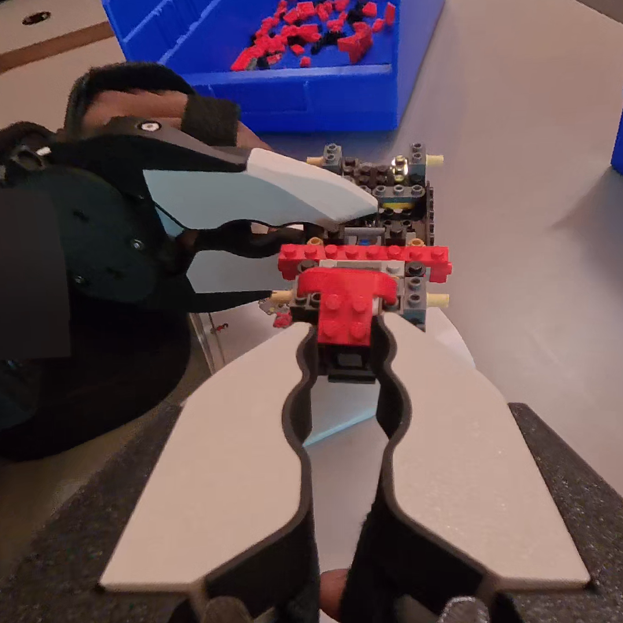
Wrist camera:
The surface at (395, 609) and the surface at (212, 266): distance?

roughly 16.5 centimeters

What distance separates the surface at (395, 609) from the camera?

roughly 16.6 centimeters

Which is the closer of the two, the surface at (501, 121) or the surface at (212, 266)?

the surface at (212, 266)

